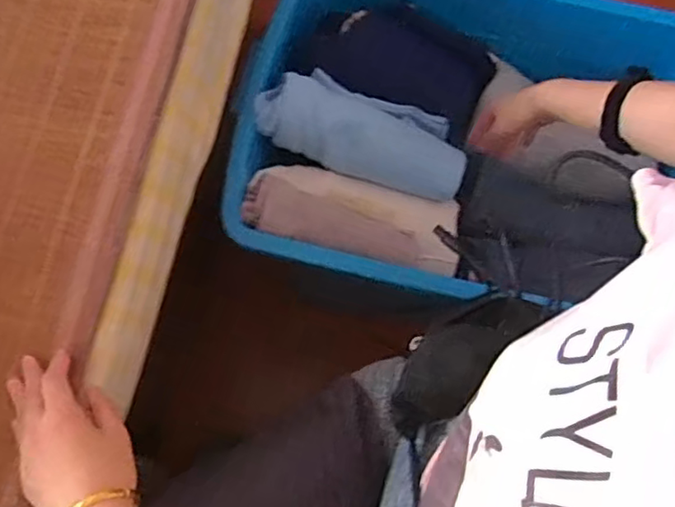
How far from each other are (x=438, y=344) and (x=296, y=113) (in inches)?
13.80

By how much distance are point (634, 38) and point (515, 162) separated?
230 mm

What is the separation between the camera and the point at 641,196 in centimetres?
40.5

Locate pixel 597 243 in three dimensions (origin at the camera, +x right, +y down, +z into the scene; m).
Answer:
(0.357, -0.014, 0.850)

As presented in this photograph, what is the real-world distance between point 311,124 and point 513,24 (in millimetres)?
341

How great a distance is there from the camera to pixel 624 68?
34.99 inches

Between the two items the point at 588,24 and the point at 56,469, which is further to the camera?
the point at 588,24

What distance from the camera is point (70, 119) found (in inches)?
22.68

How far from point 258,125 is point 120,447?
40.9 centimetres

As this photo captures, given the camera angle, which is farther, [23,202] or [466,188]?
[466,188]

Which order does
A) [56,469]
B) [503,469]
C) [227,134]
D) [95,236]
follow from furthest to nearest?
[227,134]
[95,236]
[56,469]
[503,469]

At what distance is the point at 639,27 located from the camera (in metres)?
0.832

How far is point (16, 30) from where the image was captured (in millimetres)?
605

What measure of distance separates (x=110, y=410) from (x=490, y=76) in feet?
2.331

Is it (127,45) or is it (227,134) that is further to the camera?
(227,134)

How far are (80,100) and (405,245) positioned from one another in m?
0.383

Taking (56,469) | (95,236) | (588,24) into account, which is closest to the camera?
(56,469)

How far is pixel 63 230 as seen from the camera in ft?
1.805

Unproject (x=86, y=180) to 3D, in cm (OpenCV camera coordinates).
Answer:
(-22.7, -6.7, 56.3)

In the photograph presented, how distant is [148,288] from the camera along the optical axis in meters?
0.548

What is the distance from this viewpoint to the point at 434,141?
80.7 centimetres

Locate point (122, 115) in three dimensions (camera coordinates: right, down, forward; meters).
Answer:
(-0.199, -0.127, 0.573)

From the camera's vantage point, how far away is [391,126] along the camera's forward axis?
79.2 cm
